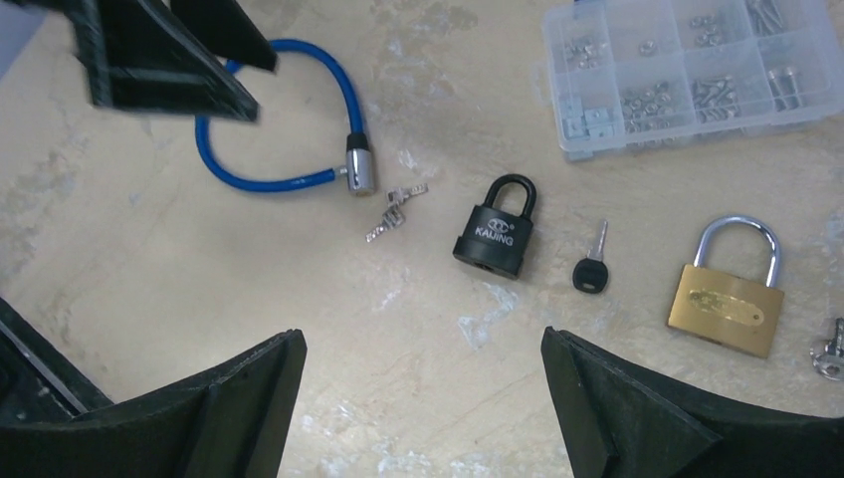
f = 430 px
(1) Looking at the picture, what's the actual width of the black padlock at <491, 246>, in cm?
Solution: Just about 5.1 centimetres.
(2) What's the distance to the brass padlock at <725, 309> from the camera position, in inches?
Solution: About 12.2 inches.
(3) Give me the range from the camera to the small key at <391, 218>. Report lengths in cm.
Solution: That's 40.9 centimetres.
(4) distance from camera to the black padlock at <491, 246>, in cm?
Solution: It's 35.1 centimetres away.
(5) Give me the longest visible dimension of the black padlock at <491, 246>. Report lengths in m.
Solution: My estimate is 0.090 metres.
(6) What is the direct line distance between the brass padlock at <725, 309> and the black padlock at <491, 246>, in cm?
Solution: Approximately 17.5 centimetres.
